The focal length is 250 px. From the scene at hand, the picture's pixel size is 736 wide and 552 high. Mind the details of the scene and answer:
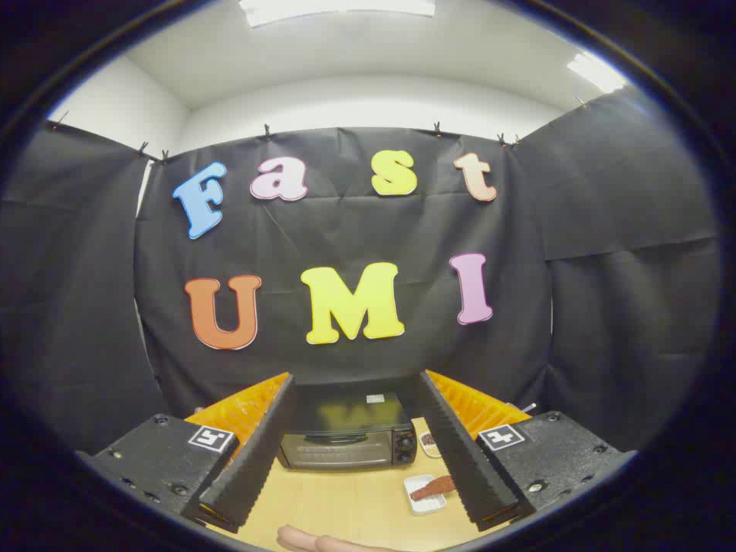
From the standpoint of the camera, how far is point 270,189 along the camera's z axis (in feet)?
2.83

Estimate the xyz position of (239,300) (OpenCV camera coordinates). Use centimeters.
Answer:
(-45.7, 9.8, 79.3)

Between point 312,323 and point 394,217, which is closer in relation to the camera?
point 312,323

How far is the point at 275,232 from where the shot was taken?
2.791 ft

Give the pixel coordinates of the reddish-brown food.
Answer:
(432, 487)

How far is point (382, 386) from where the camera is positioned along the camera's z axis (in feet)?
2.63

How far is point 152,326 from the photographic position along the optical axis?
0.69 metres

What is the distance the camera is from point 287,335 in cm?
80.2

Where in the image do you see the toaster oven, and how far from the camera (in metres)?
(346, 438), 0.417 metres

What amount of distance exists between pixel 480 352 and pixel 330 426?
0.66m

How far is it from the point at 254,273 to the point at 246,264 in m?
0.05

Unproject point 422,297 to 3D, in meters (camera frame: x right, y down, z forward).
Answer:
(0.197, 0.087, 0.881)

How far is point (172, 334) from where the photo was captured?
2.337ft

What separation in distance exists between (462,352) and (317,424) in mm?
613

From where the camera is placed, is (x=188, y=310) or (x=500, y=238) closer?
(x=188, y=310)

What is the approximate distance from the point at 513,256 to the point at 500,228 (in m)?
0.15

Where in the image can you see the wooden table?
[336,506]

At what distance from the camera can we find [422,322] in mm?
861

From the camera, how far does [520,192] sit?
0.97 metres
